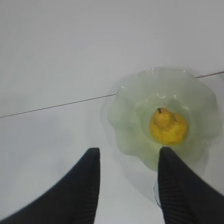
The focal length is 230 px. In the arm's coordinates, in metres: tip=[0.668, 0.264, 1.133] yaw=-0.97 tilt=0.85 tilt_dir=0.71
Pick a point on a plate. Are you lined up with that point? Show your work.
Plate: at (199, 96)
Going straight down, the gripper lands at: (147, 208)
Offset right in the picture ≈ 0.116 m
Offset up in the picture ≈ 0.209 m
Picture right, in the arm's axes = (cos(yaw), sin(yaw)) = (cos(-0.97), sin(-0.97)) = (0.565, -0.825)
Picture up, in the arm's axes = (-sin(yaw), cos(yaw)) = (0.825, 0.565)
Move = offset right · picture right + offset up · picture up = 0.116 · (0.565, -0.825) + 0.209 · (0.825, 0.565) = (0.238, 0.022) m
Goal = tip + move = (0.668, 0.264) + (0.238, 0.022) = (0.906, 0.286) m
Distance to move = √(0.238² + 0.022²) = 0.239 m
Lined up (within 0.02 m)? 0.239 ≥ 0.02, so no
